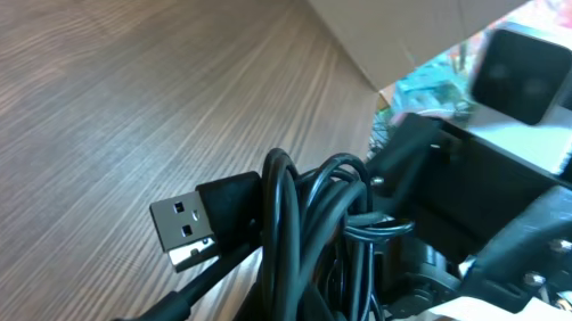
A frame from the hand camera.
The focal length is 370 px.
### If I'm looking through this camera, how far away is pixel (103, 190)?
31.2 cm

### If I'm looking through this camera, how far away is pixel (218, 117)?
44.8 cm

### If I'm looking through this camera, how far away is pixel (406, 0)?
73.1 cm

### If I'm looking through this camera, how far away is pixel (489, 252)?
13.8 cm

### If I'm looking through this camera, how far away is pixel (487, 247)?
14.1 cm

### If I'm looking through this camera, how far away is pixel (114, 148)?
33.3 cm

